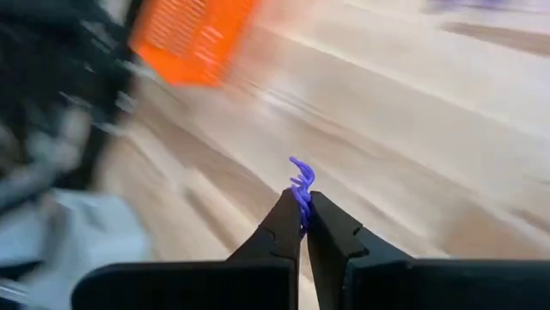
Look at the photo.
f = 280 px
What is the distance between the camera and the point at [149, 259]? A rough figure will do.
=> About 38 cm.
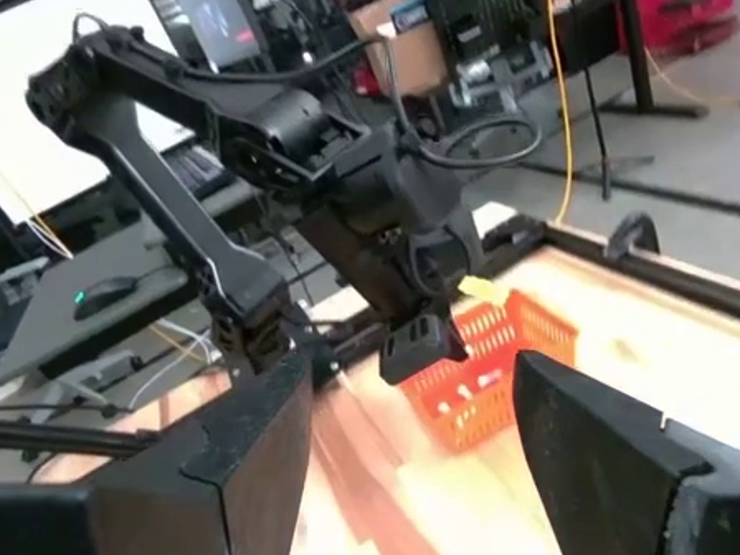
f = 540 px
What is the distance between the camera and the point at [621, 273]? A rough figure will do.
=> About 57 cm.
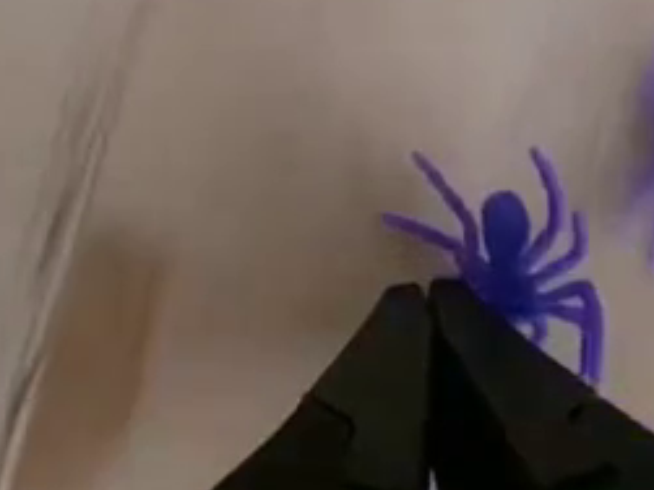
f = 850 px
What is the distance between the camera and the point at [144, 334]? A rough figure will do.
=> About 11 cm.
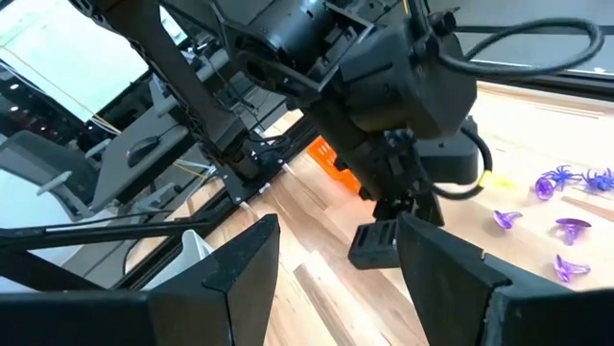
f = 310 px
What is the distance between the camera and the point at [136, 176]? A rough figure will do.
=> About 90 cm.
